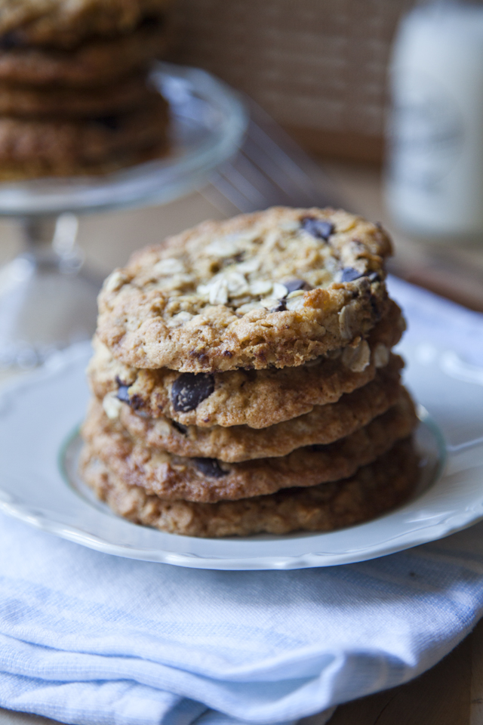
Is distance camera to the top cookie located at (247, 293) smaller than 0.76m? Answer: Yes
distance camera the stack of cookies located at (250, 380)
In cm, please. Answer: About 32.9cm.
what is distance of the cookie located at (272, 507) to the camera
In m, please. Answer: It's roughly 0.337m from the lens.
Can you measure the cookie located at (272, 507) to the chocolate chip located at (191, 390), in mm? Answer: Just about 40mm.
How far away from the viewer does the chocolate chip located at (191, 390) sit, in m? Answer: Depth: 0.327m.
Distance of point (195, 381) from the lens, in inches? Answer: Point (195, 381) sits about 12.9in away.
